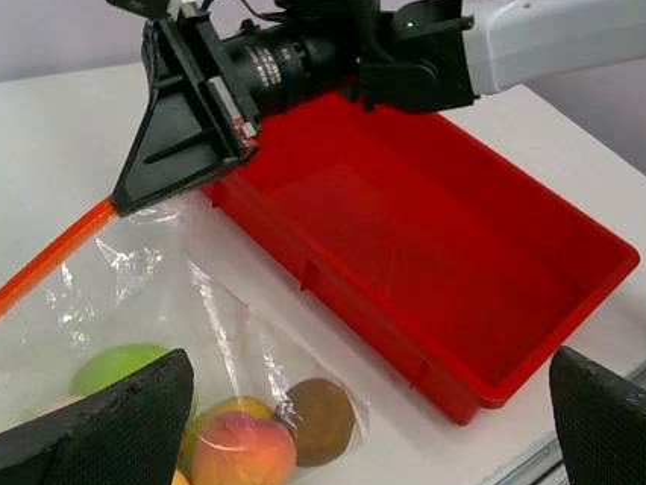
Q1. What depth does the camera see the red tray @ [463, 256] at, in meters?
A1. The camera is 0.67 m from the red tray @ [463, 256].

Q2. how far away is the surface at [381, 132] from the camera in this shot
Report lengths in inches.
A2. It's roughly 31 in from the lens.

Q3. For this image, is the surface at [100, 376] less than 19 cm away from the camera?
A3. no

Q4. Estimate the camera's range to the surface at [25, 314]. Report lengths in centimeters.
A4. The depth is 54 cm.

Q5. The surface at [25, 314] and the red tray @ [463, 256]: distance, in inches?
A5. Best guess: 17 in.

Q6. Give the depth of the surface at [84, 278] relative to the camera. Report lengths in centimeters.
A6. 58 cm.

